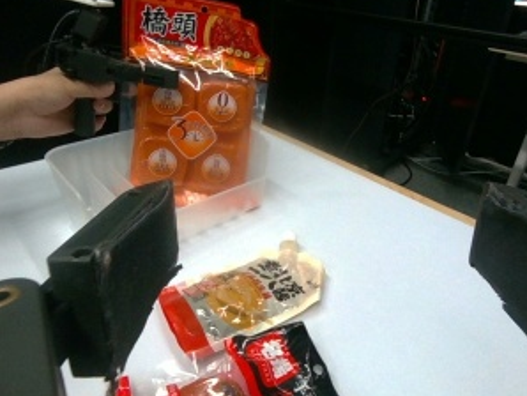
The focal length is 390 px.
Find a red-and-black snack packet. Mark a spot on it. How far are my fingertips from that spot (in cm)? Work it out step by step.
Where the fingertips would meet: at (315, 214), depth ≈ 11.2 cm
Red-and-black snack packet: at (276, 357), depth ≈ 30.4 cm
Ahead = object depth − fingertip depth = 30.4 − 11.2 = 19.2 cm
Right of the fingertips ≈ -1.5 cm
Down from the fingertips ≈ 12.8 cm
Distance = √(ahead² + right² + down²) = √(19.2² + (-1.5)² + 12.8²) = 23.1 cm
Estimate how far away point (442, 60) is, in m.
1.969
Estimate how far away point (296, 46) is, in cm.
152.7
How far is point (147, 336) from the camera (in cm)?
33.3
